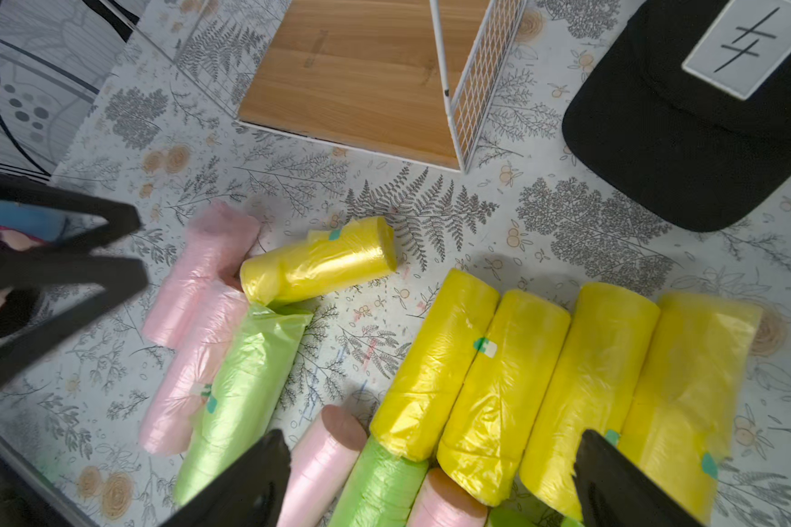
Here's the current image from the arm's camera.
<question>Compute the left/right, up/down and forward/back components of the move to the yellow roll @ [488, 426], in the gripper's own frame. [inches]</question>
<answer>Right: 1.5 in, down: 3.5 in and forward: 3.0 in</answer>
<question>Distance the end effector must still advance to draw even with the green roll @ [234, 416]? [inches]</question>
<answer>~4.3 in</answer>
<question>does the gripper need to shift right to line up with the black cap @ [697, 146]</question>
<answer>Yes</answer>
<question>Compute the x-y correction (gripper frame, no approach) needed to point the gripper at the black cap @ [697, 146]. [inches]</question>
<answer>Right: 7.9 in and up: 2.5 in</answer>
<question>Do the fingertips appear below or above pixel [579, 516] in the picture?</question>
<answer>Above</answer>
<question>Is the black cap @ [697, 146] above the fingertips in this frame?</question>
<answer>Yes</answer>
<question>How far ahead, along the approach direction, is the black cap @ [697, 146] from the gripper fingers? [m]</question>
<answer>~0.187 m</answer>
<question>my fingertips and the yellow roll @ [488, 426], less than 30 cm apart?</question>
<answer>Yes</answer>
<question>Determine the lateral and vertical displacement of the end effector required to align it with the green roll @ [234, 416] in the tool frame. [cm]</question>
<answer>Left: 16.2 cm and down: 12.1 cm</answer>
